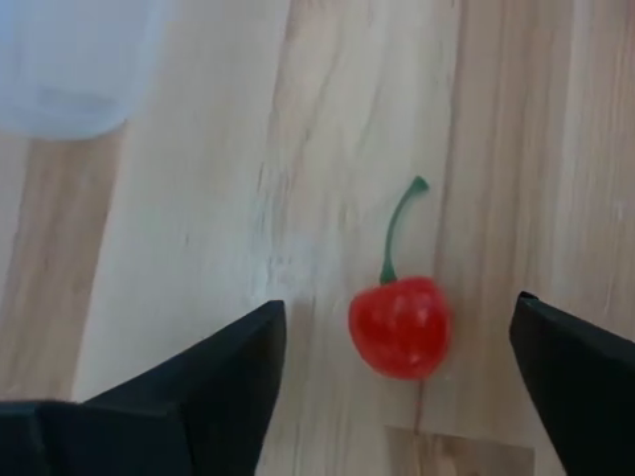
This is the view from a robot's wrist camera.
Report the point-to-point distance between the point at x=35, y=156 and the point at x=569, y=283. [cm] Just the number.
16.4

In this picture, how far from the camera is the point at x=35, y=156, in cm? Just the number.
13.9

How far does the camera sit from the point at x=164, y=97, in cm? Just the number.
13.7

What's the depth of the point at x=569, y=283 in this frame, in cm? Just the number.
11.4

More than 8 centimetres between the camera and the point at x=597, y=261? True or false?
True

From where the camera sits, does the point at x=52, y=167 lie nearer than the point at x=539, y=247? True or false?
False

